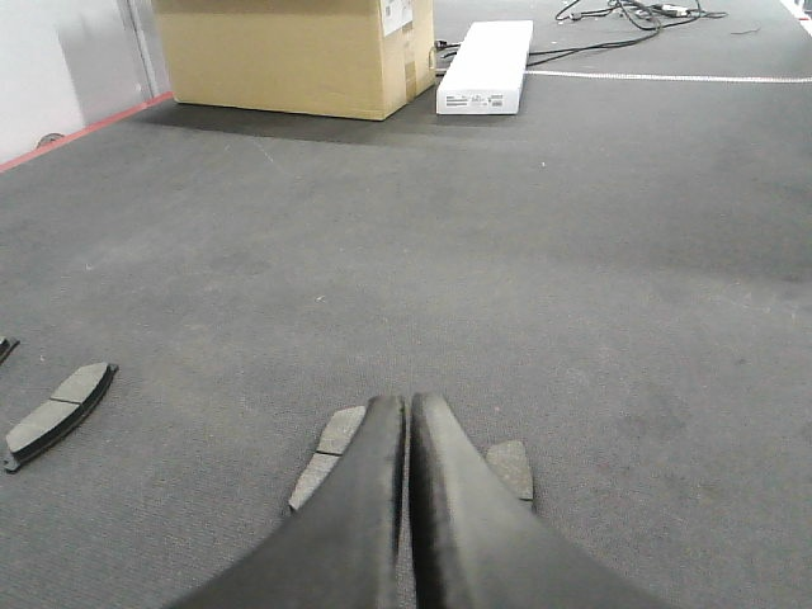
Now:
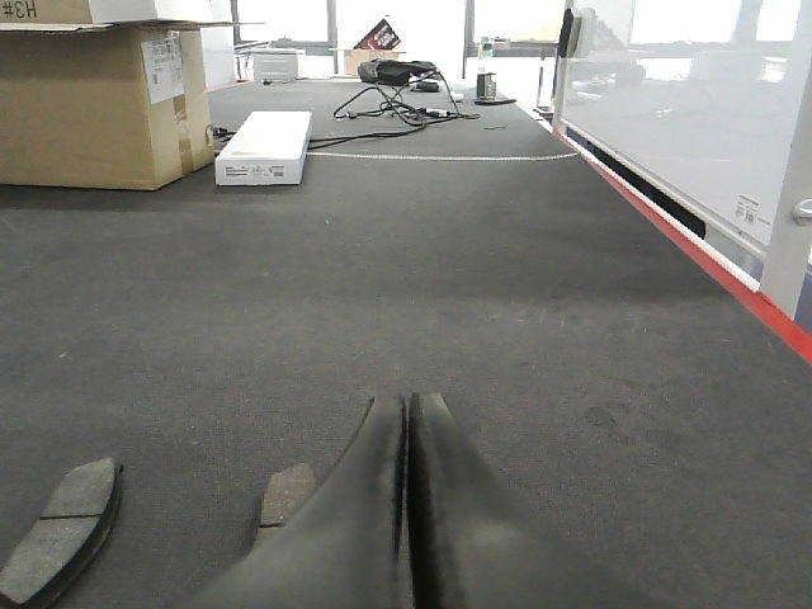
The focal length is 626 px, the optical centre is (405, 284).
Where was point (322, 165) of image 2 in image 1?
[542, 88]
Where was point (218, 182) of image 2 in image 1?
[439, 111]
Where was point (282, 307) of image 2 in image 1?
[498, 266]
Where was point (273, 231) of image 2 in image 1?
[491, 174]
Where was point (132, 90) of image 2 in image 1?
[368, 24]
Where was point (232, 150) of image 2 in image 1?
[453, 77]
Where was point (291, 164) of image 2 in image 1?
[510, 93]
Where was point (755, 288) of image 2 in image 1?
out of view
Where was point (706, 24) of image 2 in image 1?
out of view
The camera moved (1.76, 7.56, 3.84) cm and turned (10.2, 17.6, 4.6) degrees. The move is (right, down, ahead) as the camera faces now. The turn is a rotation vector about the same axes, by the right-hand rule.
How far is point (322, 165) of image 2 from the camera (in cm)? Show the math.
Same point in image 1: (542, 88)
Lens distortion: small
Without the rotation = (542, 88) rotated by (-10.2, -17.6, -4.6) degrees = (335, 206)
Disparity in y = 206 - 165 = 41 px
Pixels from centre = 206 - 284 = -78 px
Depth = (focal length * move down - pixels from centre * move ahead) / disparity = (626 * 7.56 - (-78) * 3.84) / 41 = (4732.56 - (-299.52)) / 41 = 5032.08 / 41 = 122.7 cm
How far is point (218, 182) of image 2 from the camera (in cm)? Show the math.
Same point in image 1: (439, 111)
Lens distortion: small
Without the rotation = (439, 111) rotated by (-10.2, -17.6, -4.6) degrees = (235, 229)
Disparity in y = 229 - 182 = 47 px
Pixels from centre = 229 - 284 = -55 px
Depth = (focal length * move down - pixels from centre * move ahead) / disparity = (626 * 7.56 - (-55) * 3.84) / 47 = (4732.56 - (-211.2)) / 47 = 4943.76 / 47 = 105.2 cm
